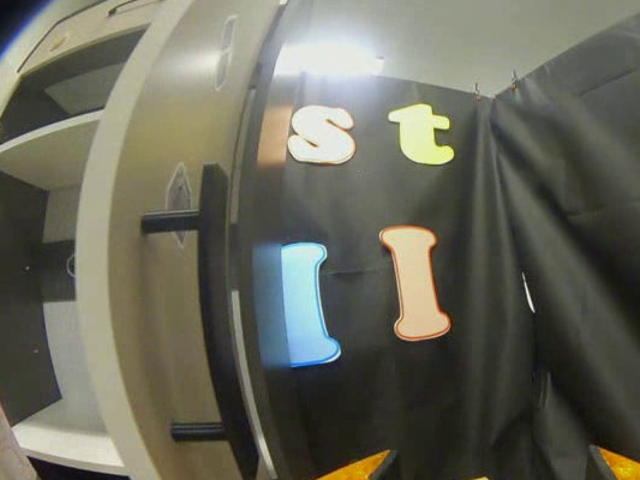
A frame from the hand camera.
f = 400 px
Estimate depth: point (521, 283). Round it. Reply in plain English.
Close to 91 centimetres.
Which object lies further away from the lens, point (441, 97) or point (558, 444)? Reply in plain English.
Point (441, 97) sits farther back.
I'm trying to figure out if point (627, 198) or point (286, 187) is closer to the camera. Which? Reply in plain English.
Point (627, 198) is closer.
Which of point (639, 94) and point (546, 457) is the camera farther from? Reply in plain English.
I'd go with point (546, 457).
